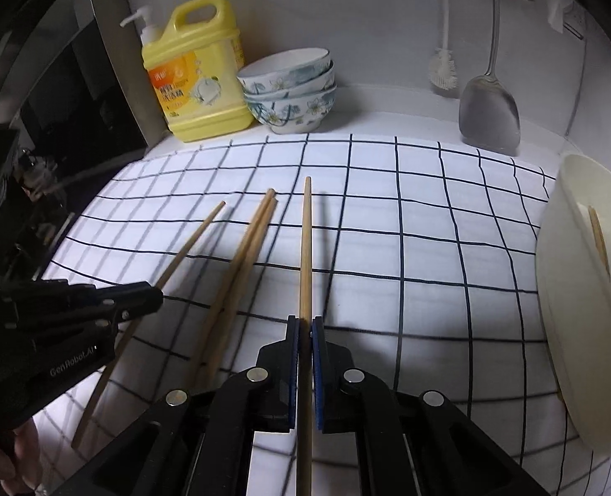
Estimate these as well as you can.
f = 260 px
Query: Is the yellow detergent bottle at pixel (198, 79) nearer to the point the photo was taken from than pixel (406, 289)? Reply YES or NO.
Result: NO.
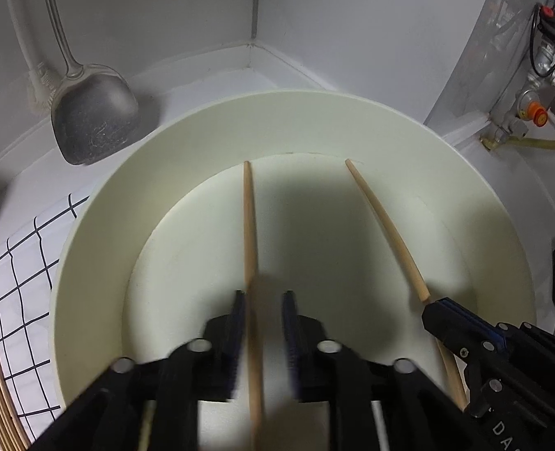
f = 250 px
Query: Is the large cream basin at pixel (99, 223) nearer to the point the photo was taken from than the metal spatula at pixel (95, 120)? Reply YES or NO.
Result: YES.
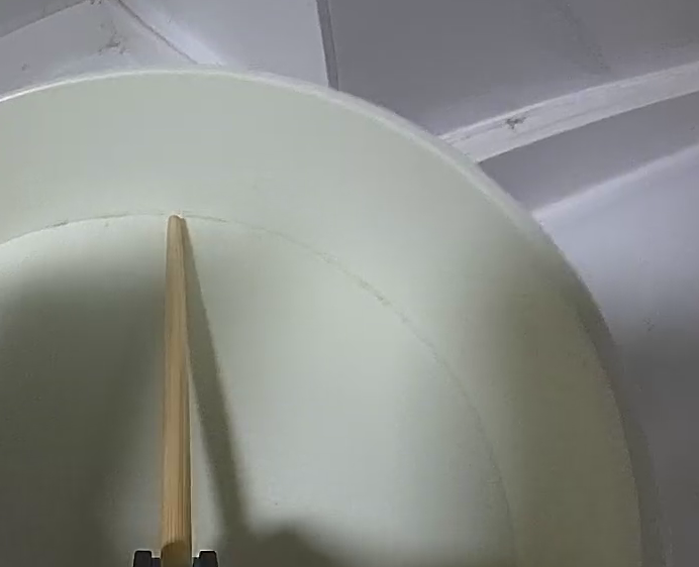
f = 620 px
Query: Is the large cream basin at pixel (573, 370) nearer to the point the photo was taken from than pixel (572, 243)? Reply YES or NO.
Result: YES.
